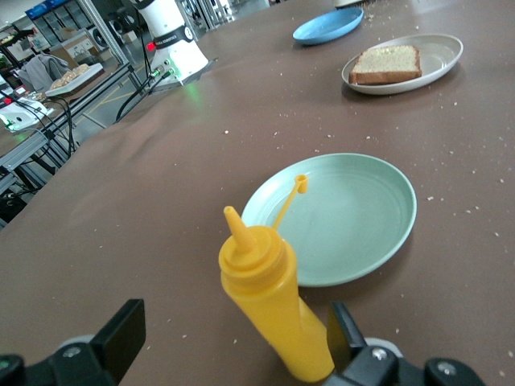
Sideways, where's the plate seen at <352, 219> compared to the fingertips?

Maybe 11.9 centimetres right.

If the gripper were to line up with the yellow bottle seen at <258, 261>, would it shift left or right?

The yellow bottle seen at <258, 261>? right.

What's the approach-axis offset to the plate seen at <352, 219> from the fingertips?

19.2 centimetres more.

